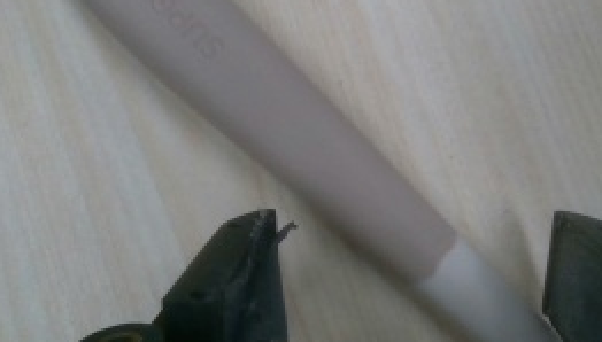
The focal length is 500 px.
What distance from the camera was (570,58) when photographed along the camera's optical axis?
11.6 centimetres

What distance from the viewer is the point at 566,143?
0.113 m

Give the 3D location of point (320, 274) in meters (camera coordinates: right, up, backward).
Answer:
(0.005, -0.024, -0.114)

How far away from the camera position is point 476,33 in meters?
0.120

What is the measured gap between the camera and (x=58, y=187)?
4.90 inches

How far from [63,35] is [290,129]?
0.072 m

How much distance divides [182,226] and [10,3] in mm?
69

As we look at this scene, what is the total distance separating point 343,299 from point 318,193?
0.111 ft

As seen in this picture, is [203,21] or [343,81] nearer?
[203,21]

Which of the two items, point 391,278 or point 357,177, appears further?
point 391,278

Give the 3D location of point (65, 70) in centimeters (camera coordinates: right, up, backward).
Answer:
(-5.5, 2.4, -12.9)

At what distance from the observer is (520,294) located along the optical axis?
96mm

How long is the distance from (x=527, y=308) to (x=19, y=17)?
13.4 cm

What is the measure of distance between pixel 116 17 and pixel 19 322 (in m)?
0.072

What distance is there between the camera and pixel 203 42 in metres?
0.094

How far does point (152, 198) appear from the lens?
12.2 centimetres

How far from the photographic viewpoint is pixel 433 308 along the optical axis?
0.104 m

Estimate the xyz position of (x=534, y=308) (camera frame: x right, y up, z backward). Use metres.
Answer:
(0.045, -0.027, -0.090)

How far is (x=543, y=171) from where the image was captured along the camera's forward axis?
112 mm

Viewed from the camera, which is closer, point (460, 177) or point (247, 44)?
point (247, 44)

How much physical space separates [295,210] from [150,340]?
0.057 meters
